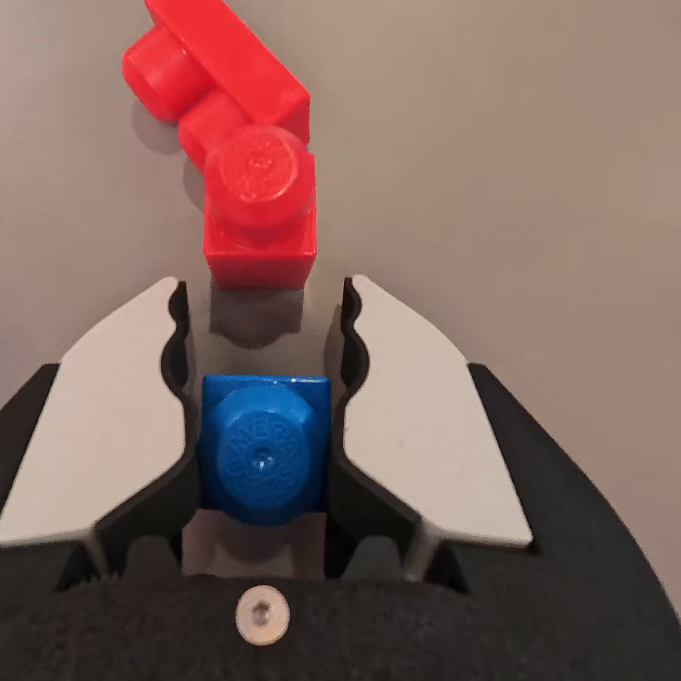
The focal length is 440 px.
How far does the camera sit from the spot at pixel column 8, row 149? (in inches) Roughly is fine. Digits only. 6
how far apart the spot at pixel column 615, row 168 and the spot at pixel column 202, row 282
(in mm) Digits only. 162
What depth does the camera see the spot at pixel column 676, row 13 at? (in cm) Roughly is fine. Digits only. 20
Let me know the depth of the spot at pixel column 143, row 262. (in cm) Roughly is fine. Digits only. 15
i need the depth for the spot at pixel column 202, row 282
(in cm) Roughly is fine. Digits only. 15
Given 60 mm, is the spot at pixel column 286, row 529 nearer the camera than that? no
